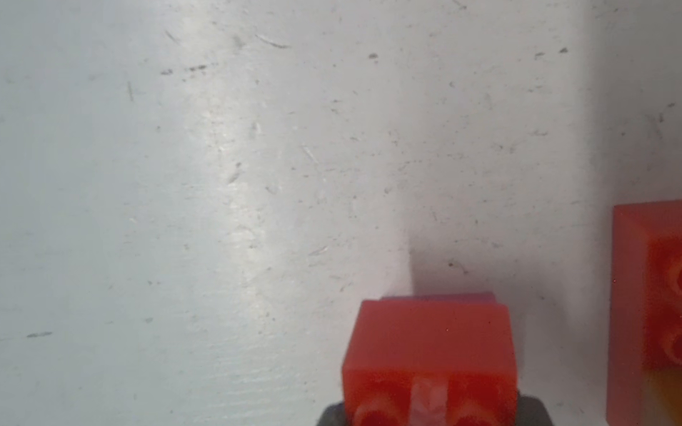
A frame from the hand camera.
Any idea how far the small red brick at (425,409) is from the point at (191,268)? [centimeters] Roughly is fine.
7 centimeters
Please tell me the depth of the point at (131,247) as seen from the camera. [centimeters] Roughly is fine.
13 centimeters
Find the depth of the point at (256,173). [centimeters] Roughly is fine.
12 centimeters
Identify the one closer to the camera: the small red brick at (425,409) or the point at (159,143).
the small red brick at (425,409)
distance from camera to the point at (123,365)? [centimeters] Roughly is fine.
15 centimeters
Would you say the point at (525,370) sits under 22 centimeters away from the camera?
yes
